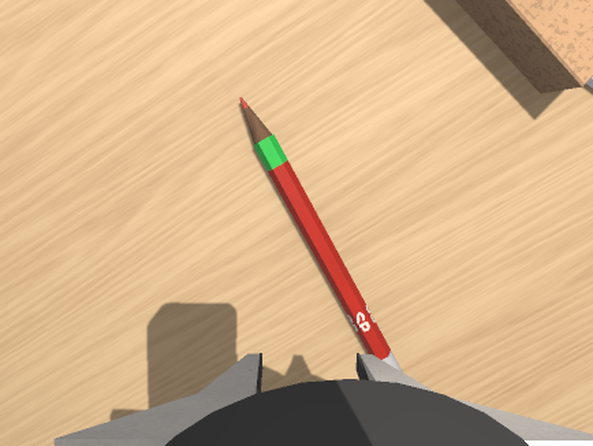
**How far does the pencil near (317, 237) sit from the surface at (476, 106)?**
8.8 centimetres

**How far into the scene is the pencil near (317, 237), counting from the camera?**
19.0 centimetres

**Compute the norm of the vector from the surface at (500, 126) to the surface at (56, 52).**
18.8 centimetres

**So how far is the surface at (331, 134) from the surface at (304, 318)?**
8.4 centimetres

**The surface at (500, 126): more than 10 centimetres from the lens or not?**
yes

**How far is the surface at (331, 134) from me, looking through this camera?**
19.1 centimetres

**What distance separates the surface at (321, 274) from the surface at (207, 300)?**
5.4 centimetres

